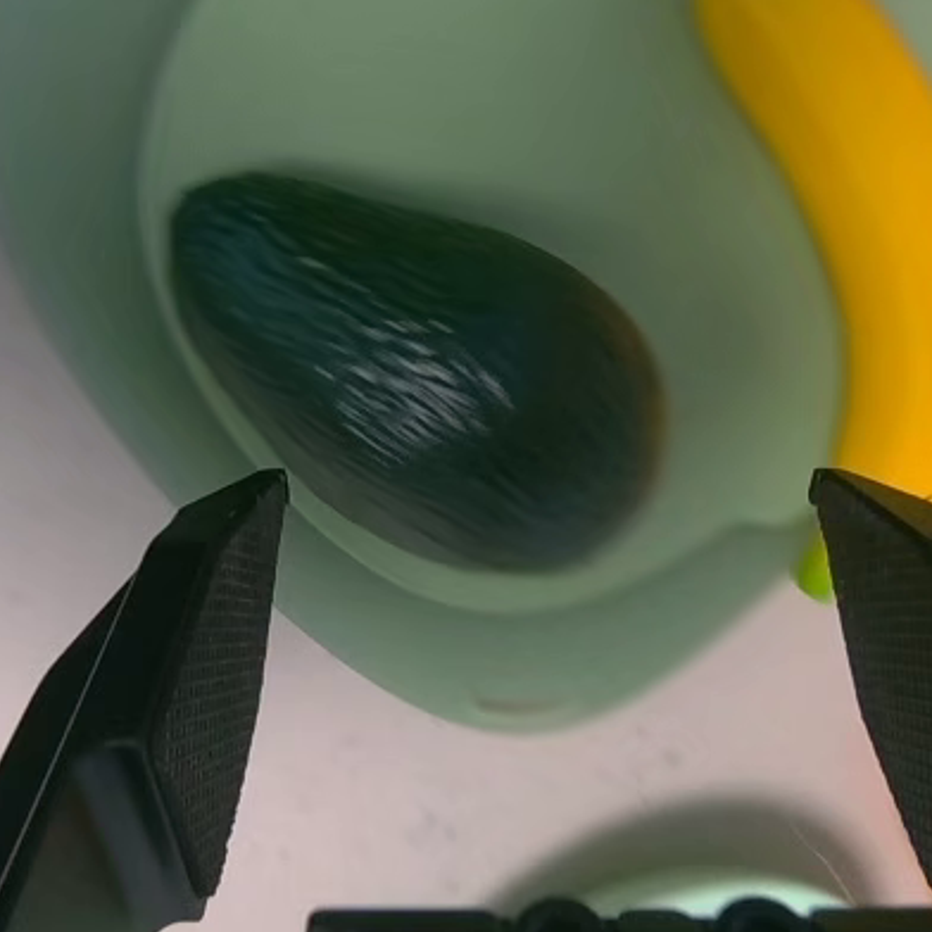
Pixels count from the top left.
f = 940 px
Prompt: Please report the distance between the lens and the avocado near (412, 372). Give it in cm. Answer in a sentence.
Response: The estimated depth of the avocado near (412, 372) from the camera is 16.7 centimetres.

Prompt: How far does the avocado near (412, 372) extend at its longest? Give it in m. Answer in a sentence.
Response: A ruler laid along the avocado near (412, 372) would read about 0.101 metres.

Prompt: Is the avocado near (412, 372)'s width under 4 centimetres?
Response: no

